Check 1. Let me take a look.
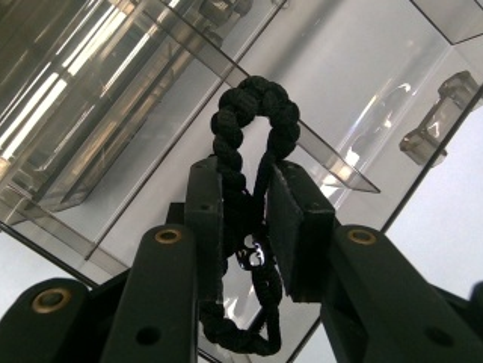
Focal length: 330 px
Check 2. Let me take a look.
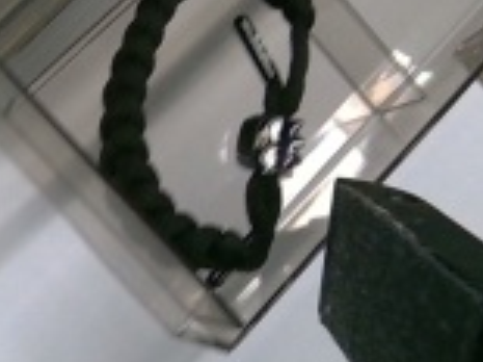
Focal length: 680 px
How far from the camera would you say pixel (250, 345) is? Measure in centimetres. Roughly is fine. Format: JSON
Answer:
{"value_cm": 24}
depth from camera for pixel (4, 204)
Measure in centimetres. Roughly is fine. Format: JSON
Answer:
{"value_cm": 21}
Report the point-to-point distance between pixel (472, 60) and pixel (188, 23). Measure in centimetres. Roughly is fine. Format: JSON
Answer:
{"value_cm": 10}
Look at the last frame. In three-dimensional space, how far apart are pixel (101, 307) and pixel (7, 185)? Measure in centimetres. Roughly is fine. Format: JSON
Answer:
{"value_cm": 5}
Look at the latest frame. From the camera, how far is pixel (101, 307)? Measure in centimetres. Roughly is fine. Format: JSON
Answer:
{"value_cm": 22}
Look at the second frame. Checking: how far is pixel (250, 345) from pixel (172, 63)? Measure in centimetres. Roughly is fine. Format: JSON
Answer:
{"value_cm": 10}
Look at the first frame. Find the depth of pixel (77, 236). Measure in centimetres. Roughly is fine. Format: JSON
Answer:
{"value_cm": 17}
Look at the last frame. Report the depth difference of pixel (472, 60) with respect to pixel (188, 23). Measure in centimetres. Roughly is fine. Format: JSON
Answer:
{"value_cm": -6}
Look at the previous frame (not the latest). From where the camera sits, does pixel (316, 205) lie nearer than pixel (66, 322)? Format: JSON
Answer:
{"value": false}
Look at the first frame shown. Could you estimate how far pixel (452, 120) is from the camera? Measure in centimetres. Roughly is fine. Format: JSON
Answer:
{"value_cm": 11}
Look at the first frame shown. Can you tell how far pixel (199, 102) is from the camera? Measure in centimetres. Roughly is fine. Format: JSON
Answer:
{"value_cm": 18}
